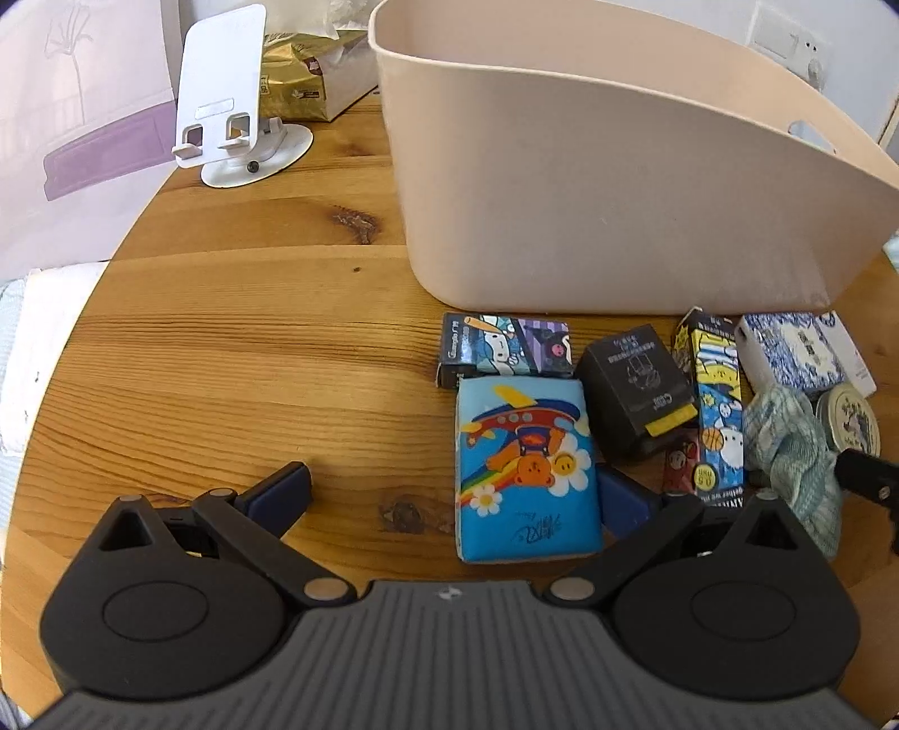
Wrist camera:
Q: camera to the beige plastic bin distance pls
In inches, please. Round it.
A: 4
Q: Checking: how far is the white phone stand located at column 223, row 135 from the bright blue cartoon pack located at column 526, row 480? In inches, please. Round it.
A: 10
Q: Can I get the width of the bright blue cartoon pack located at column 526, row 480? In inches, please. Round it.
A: 2
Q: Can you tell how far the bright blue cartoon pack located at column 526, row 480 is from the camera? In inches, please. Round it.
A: 5
